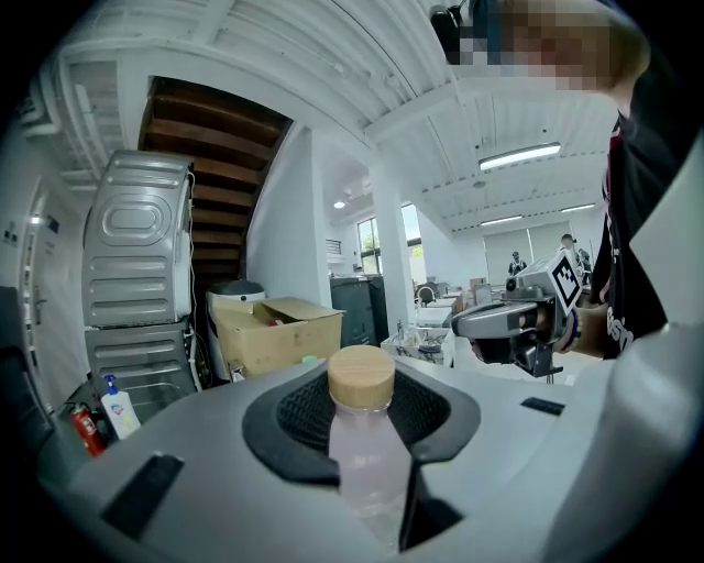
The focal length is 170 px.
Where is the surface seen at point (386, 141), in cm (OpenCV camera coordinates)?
(40.8, -168.8, 166.9)

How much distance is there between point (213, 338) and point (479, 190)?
5008mm

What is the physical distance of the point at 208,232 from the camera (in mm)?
1579

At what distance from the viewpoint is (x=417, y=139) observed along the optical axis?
163.1cm

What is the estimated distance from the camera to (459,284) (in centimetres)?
586.2

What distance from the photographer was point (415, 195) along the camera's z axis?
9.329 ft

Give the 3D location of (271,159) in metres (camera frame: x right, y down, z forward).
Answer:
(-0.812, -1.180, 1.338)

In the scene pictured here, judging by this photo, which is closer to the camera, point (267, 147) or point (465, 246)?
point (267, 147)

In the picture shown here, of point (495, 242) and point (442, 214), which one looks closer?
point (442, 214)

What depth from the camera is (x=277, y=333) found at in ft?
2.079

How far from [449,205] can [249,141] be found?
4283mm

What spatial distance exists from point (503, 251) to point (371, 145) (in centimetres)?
656.5

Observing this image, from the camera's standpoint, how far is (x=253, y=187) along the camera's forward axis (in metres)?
1.514

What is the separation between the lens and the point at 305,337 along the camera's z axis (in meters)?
0.722

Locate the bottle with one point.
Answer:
[367, 455]

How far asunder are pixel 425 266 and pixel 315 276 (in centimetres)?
617.5

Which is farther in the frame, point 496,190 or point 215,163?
point 496,190

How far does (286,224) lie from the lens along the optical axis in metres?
1.388
